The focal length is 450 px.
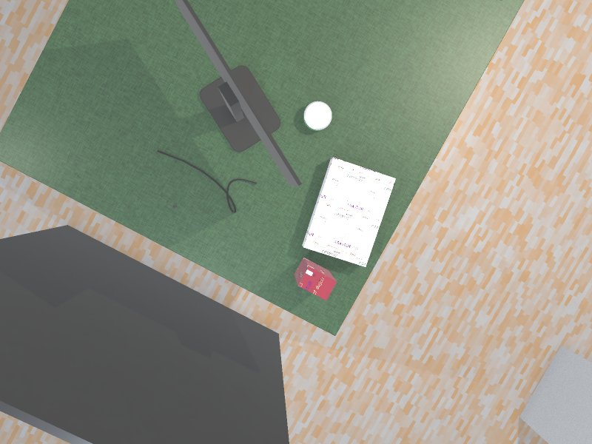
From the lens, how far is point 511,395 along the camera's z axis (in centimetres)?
248.2

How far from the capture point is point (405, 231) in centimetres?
235.9

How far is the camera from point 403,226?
2.357 m

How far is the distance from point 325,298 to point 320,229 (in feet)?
0.701

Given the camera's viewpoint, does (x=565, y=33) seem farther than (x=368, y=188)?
Yes

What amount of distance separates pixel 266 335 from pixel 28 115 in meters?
1.412

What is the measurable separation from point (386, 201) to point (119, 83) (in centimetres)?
87.2

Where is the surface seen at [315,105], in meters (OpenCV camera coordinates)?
(0.059, -0.349, 1.336)

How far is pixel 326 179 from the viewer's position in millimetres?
1339

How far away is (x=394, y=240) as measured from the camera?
7.743 ft

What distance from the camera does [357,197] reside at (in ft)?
4.430

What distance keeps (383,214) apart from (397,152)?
20.6 cm

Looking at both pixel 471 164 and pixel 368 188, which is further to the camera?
pixel 471 164

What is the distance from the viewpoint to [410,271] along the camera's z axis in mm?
2380

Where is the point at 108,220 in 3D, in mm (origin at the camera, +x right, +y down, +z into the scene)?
(-944, -9, 2247)

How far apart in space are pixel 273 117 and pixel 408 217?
123.2cm

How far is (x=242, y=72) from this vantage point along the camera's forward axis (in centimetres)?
133.7

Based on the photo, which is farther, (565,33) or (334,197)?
(565,33)

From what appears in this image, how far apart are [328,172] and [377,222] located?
0.703 ft

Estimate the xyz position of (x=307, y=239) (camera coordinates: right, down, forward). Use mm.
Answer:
(35, 53, 1351)

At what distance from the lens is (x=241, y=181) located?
137.5cm
